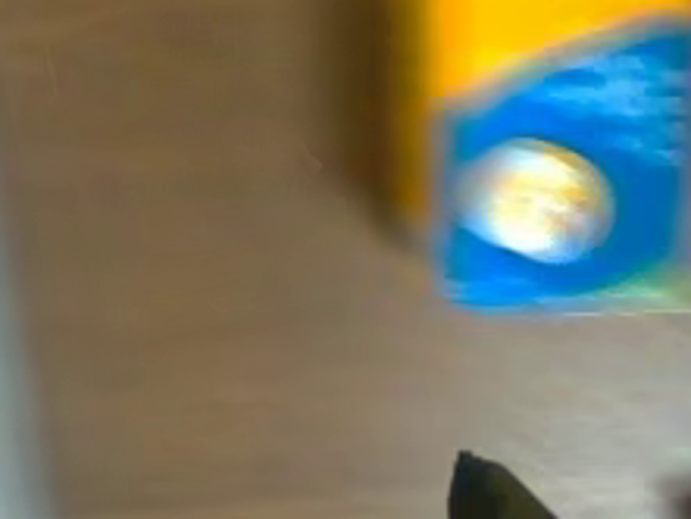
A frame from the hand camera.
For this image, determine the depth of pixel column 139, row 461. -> 30.0 cm.
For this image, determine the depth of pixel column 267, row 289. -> 29.1 cm.
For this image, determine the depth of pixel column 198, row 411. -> 29.8 cm.
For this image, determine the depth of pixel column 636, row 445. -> 32.1 cm.
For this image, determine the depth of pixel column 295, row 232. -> 28.8 cm.
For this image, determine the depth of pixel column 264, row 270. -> 29.0 cm.
